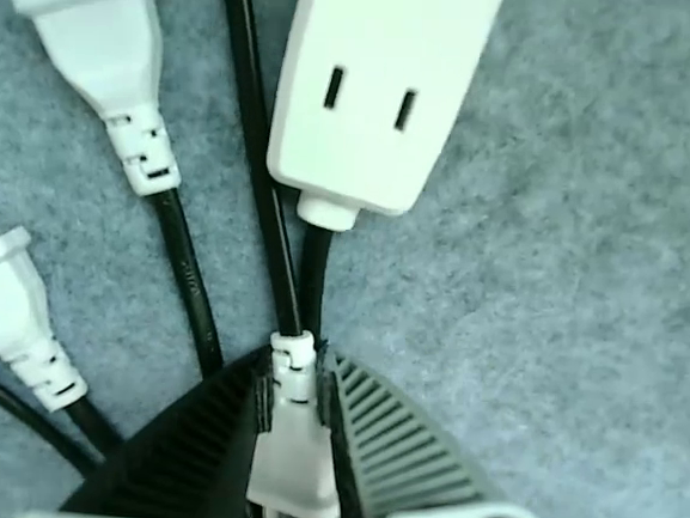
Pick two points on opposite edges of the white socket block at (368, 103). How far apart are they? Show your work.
Physical size ≈ 3.0 cm
Edge pixels: (279, 83), (452, 123)
Size in pixels = √((452 - 279)² + (123 - 83)²) = 178 px
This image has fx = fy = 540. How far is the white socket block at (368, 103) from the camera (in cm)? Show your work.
Depth = focal length × physical size / size in pixels = 540 × 3.0 / 178 = 9.1 cm
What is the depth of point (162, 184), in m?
0.102
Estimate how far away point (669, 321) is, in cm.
12.0
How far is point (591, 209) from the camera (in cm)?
11.3
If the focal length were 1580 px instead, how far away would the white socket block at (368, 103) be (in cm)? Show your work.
Depth = focal length × physical size / size in pixels = 1580 × 3.0 / 178 = 26.6 cm
